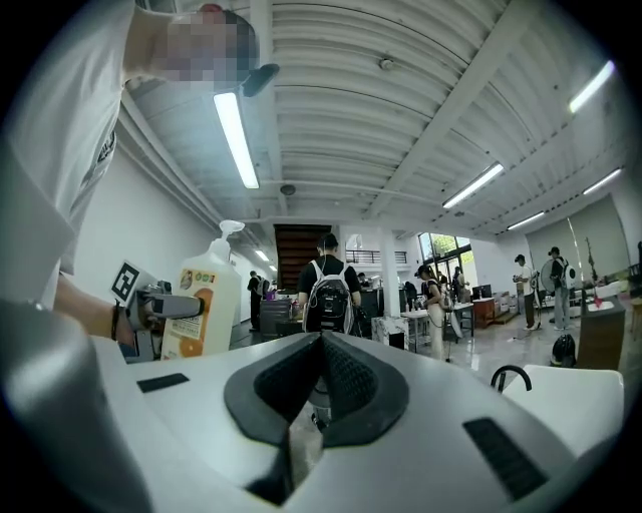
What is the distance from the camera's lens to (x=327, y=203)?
2.800 metres

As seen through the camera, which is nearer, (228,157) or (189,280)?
(189,280)

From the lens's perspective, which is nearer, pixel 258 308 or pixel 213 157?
pixel 213 157

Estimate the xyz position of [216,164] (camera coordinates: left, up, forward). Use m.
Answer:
(1.484, 1.282, 1.684)

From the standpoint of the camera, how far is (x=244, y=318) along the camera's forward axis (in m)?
4.367

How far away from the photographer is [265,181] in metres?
1.826

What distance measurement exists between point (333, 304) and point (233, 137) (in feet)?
5.478

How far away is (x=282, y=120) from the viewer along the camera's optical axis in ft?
4.115

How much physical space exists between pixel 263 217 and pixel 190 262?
2.825m

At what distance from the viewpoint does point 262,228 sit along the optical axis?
3297mm

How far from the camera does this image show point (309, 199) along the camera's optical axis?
105.04 inches

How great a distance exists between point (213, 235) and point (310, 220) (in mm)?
2202

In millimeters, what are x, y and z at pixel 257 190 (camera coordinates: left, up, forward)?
(1095, 1105, 2339)

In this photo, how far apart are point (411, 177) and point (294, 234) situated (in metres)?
2.580

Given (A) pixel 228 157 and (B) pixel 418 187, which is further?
(B) pixel 418 187

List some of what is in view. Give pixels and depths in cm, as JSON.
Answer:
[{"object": "bottle", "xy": [206, 300], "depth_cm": 18.5}]

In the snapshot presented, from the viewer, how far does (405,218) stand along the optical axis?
3.190 m

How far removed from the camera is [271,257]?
473.2cm
